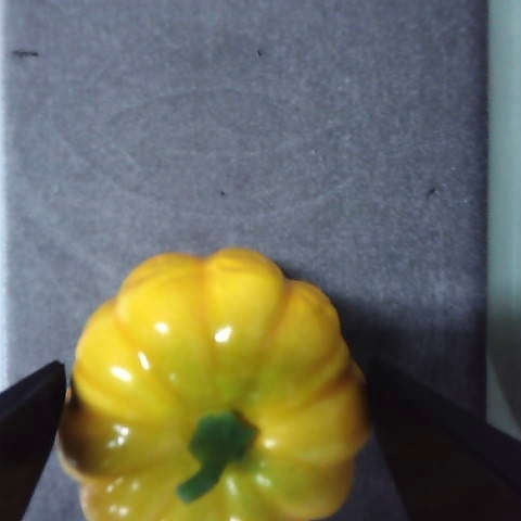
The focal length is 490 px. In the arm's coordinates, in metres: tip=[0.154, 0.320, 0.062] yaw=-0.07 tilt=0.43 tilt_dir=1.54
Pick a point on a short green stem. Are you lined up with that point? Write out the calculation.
Short green stem: at (223, 436)
Where the gripper would land: (219, 376)
Offset right in the image ≈ 0.001 m
Offset up in the image ≈ -0.008 m
Image right, in the arm's axes = (cos(yaw), sin(yaw)) = (cos(-0.07), sin(-0.07)) = (0.998, -0.070)
Image up, in the arm's axes = (-sin(yaw), cos(yaw)) = (0.070, 0.998)
Move = offset right * image right + offset up * image up = 0.001 * (0.998, -0.070) + (-0.008) * (0.070, 0.998) = (0.000, -0.008) m
Goal = tip + move = (0.154, 0.320) + (0.000, -0.008) = (0.154, 0.312) m
Distance to move = sqrt(0.000^2 + (-0.008)^2) = 0.008 m
Lined up (within 0.02 m)? 0.008 < 0.02, so yes
